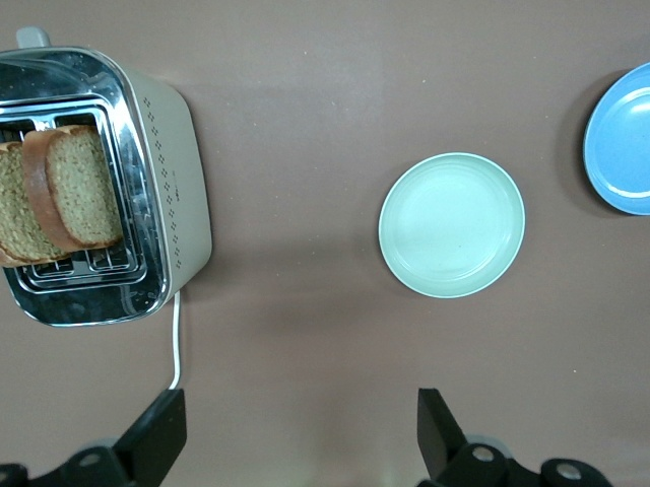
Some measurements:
Would the toaster survive a crop that discards the right half of the image?

Yes

If the toaster were pushed a little toward the right edge of the frame, would it get farther from the centre?

No

